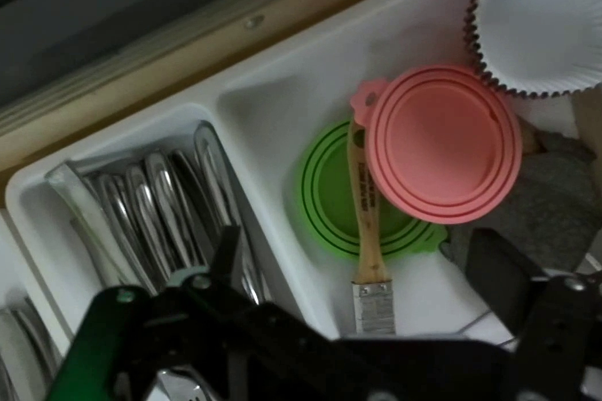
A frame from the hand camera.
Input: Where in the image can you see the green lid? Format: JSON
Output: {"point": [331, 195]}
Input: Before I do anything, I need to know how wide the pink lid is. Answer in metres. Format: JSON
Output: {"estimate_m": 0.087}
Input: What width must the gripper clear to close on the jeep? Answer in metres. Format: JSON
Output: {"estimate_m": null}
